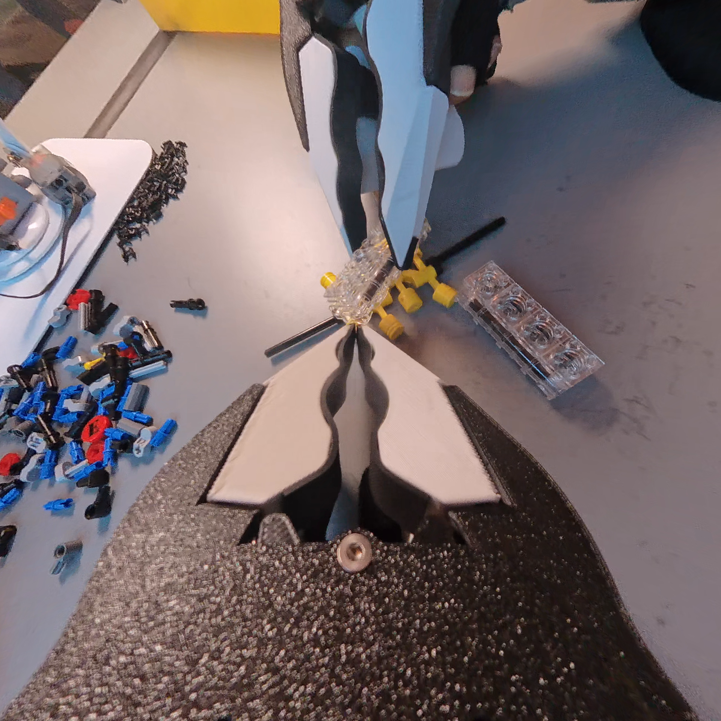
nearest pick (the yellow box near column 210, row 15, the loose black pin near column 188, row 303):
The loose black pin.
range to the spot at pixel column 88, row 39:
366 millimetres.
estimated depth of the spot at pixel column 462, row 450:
75 millimetres.
